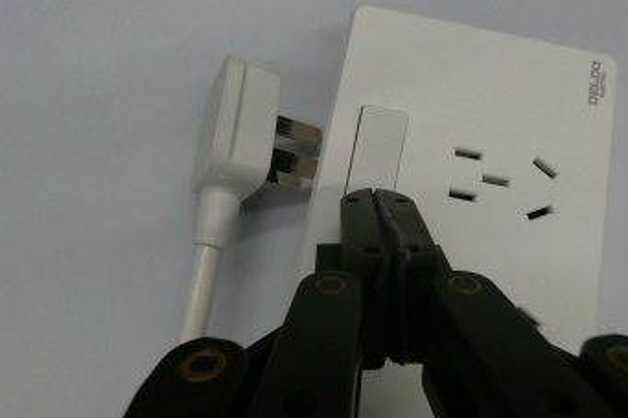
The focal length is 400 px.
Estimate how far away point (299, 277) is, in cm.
9.6
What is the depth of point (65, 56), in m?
0.143
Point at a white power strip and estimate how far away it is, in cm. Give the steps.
Location: (468, 127)
Endpoints: (325, 149), (605, 206)
Span in the image = sqrt((605 - 325)^2 + (206 - 149)^2) = 286 px
Actual span ≈ 8.4 cm
Depth = focal length * actual span / span in the image = 400 * 8.4 / 286 = 11.7 cm
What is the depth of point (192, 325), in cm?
10.7
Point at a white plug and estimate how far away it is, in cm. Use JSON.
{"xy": [238, 129], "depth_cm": 10.6}
